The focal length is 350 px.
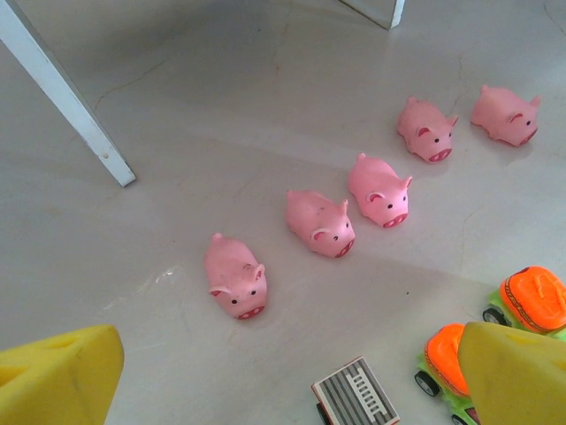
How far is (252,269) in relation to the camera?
0.635ft

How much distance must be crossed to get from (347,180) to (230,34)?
20.5 centimetres

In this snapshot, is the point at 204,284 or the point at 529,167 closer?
the point at 204,284

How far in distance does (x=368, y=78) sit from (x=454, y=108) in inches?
2.97

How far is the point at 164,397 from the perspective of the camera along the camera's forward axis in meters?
0.185

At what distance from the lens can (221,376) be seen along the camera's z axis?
188 mm

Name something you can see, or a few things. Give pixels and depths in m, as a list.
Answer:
- table [221,88]: 0.304 m

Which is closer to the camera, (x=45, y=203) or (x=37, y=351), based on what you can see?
(x=37, y=351)

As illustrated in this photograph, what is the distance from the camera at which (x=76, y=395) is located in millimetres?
76

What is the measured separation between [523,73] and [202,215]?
29.4cm

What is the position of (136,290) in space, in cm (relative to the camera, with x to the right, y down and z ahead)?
(-9.1, 4.9, 21.5)

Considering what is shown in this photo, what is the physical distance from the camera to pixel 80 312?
210 millimetres

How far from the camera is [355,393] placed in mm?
149

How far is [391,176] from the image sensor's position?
0.219 metres

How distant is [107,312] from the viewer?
20.9cm

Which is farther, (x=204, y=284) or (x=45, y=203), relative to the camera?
(x=45, y=203)

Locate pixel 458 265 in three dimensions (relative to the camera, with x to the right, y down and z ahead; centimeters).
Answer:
(10.8, 3.3, 21.3)

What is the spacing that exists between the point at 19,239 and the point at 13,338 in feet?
0.227
